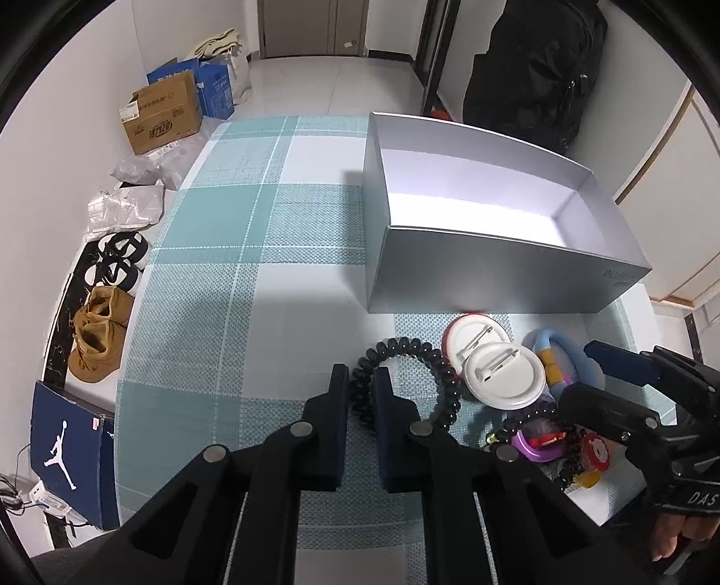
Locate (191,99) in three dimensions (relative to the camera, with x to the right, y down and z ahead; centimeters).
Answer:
(-54.9, -65.1, 63.0)

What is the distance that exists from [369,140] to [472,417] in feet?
0.508

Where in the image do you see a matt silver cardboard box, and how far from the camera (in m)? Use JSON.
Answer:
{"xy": [503, 275], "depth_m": 0.111}

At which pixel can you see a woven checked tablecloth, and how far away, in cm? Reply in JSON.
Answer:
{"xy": [250, 252], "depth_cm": 15.2}

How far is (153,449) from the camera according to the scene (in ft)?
0.301

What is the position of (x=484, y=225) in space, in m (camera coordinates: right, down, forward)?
(0.088, -0.048, 0.180)

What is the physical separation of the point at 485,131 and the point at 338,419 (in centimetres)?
17.5

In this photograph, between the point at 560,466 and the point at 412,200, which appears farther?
the point at 412,200

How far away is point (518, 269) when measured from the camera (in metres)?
0.107

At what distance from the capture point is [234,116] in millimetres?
1017

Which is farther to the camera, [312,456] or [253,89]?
[253,89]

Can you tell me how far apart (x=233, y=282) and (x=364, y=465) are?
0.373 feet

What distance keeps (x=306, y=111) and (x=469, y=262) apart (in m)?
1.270

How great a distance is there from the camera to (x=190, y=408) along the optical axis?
0.348 feet

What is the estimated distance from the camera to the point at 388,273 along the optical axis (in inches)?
4.30

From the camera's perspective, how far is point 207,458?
58mm

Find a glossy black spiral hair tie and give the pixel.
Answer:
(406, 384)

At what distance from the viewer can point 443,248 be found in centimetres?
9.6

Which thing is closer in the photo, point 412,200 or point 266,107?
point 412,200

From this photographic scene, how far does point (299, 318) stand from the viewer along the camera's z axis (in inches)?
5.33
